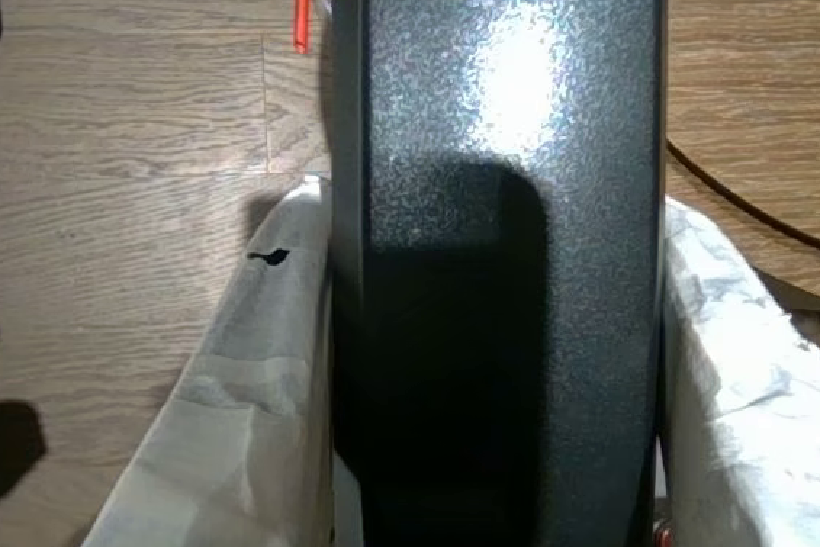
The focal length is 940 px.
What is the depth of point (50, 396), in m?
0.865
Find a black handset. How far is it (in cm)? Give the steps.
Location: (492, 19)
Opposite edges: (333, 235), (659, 235)
Apparent size = 659 − 333 = 326 px
Actual size ≈ 3.1 cm
Depth = focal length × actual size ÷ apparent size = 940 × 3.1 ÷ 326 = 8.9 cm
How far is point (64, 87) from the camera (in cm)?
87.3
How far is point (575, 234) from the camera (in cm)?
8.8
